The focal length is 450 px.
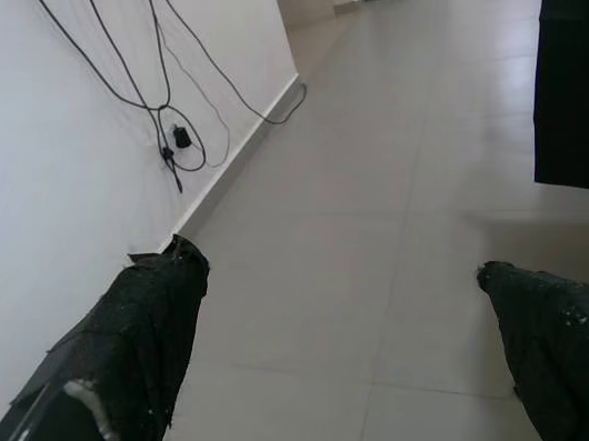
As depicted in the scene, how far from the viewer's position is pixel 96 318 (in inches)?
2.86

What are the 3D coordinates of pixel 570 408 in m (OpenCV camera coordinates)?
(0.045, 0.030, 0.071)

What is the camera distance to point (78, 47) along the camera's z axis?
44.08 inches

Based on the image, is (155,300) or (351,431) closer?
(155,300)

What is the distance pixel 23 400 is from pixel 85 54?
125.4cm

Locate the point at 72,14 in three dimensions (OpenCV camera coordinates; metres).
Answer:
(-0.527, -0.490, 1.106)

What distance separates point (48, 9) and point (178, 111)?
462 millimetres

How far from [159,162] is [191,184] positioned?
0.161m

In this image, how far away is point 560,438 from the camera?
0.074 metres

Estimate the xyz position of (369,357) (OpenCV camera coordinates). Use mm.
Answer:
(161, 294, 969)

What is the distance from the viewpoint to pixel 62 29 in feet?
3.545

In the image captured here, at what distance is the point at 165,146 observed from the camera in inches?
54.66

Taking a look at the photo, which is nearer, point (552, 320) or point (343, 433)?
point (552, 320)

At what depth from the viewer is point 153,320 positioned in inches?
2.97

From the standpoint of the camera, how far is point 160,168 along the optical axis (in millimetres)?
1386

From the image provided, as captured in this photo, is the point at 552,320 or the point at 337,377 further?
the point at 337,377

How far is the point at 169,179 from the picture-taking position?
142.3cm

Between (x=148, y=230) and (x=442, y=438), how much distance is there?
37.27 inches

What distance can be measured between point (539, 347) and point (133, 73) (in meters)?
1.370

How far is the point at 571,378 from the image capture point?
70mm

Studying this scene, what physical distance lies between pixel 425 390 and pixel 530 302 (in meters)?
0.889
